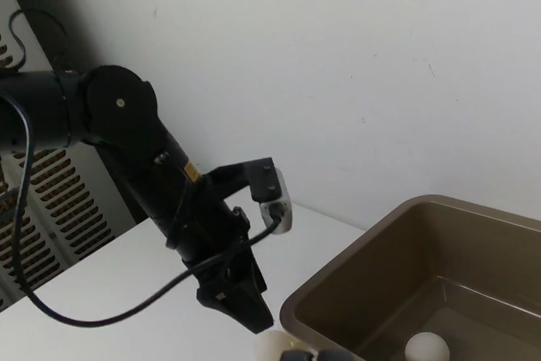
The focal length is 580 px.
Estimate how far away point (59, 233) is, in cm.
127.4
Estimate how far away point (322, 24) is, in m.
0.616
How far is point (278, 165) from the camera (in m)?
0.855
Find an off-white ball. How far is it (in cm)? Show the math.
Location: (426, 350)
Edge pixels: (405, 354), (449, 354)
Apparent span = 449 - 405 = 44 px
Real span ~ 3.9 cm
Depth = focal length * real span / apparent span = 580 * 3.9 / 44 = 51.4 cm
